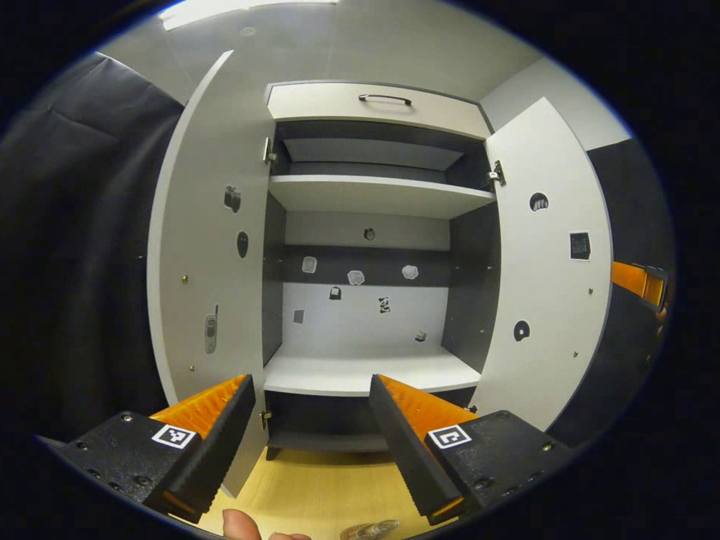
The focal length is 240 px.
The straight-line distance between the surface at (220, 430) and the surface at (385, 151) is 27 inches.
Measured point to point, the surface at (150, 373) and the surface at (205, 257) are 27 inches apart.
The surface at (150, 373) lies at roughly 18 inches from the camera.
